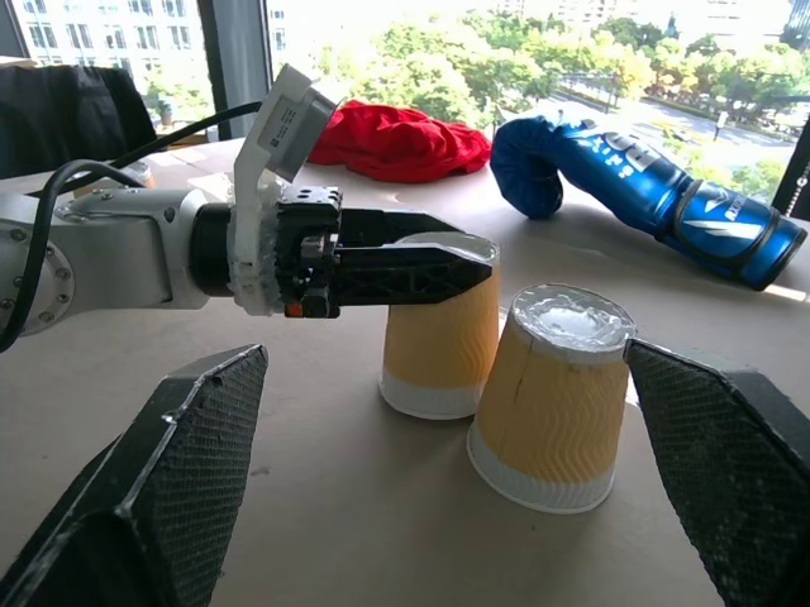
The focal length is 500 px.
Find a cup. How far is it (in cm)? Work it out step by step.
Location: (544, 433)
Edge pixels: (530, 507), (574, 288)
Span in the image = sqrt((574 - 530)**2 + (507 - 288)**2) = 223 px
Real span ~ 9.6 cm
Depth = focal length * real span / span in the image = 500 * 9.6 / 223 = 21.5 cm
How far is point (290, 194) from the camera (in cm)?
22.7
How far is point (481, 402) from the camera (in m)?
0.240
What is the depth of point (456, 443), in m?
0.245
